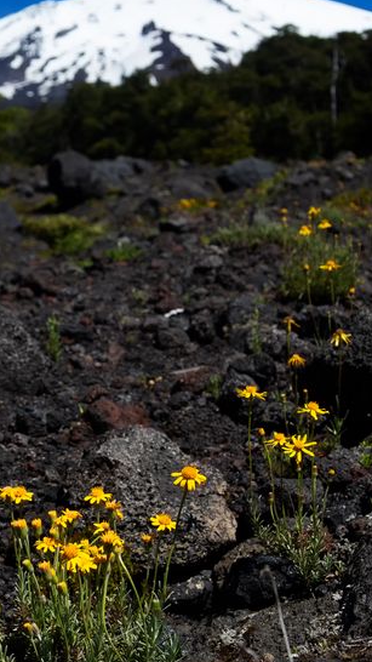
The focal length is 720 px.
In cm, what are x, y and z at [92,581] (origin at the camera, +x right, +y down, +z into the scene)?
(-42, 113, 338)

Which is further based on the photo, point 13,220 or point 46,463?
point 13,220

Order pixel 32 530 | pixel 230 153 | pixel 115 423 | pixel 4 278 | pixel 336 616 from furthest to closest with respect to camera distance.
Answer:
1. pixel 230 153
2. pixel 4 278
3. pixel 115 423
4. pixel 32 530
5. pixel 336 616

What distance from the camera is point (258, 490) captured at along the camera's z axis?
3.98 metres

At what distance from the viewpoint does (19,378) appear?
5.42m

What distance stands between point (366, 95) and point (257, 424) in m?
28.6

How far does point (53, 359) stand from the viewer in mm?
5907

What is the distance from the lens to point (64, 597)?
2751 millimetres

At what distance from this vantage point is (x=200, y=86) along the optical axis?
38.9 m

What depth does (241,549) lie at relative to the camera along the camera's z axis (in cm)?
364

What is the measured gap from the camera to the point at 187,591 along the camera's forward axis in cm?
345

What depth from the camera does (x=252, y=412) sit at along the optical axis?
4.76 meters

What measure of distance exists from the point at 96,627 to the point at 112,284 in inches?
215

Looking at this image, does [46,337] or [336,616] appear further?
[46,337]

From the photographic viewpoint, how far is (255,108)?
115ft

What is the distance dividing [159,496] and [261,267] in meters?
4.49

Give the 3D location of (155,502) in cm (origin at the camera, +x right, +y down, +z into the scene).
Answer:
(-15, 84, 363)

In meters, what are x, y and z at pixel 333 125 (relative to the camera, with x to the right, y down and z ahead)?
(6.76, -9.37, 31.90)

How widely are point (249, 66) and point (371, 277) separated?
40.8 m

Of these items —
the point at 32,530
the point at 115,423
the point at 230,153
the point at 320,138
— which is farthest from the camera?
the point at 320,138

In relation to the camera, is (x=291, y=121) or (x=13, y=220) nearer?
(x=13, y=220)

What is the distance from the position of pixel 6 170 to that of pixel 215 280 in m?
23.2

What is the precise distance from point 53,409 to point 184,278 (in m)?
3.18
